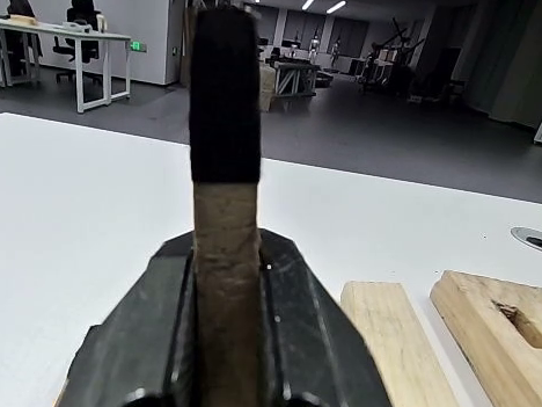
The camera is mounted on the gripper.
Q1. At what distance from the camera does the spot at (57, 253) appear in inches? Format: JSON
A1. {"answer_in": 10.4}

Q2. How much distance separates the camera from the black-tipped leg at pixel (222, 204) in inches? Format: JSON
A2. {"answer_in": 2.6}

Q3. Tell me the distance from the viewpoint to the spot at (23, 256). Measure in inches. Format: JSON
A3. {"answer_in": 9.9}

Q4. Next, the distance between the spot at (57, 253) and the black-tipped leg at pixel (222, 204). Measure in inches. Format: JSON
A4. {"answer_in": 10.1}

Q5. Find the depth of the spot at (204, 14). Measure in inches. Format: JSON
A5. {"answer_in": 2.8}

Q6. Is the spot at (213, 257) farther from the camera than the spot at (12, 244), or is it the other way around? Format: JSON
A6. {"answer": "spot at (12, 244)"}

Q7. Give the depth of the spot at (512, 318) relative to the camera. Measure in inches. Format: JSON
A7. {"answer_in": 9.6}

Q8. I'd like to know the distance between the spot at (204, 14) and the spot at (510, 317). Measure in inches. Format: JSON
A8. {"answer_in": 10.5}

